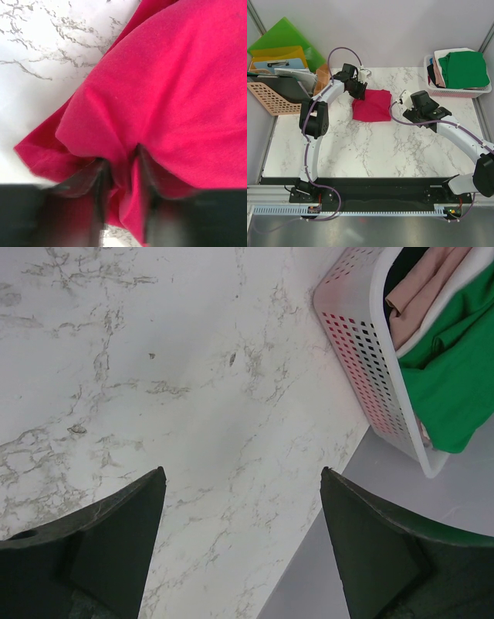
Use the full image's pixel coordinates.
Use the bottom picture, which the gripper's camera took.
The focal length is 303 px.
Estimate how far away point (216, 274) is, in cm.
26.3
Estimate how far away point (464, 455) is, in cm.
44.3
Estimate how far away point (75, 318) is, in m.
0.209
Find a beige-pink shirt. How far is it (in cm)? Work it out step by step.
Pixel: (424, 289)
Edges: (404, 278), (434, 299)
Apparent span = √((434 − 404)² + (299 − 278)²) = 37 px
True span ≈ 3.6 cm
Depth = focal length × true span / apparent span = 303 × 3.6 / 37 = 29.5 cm
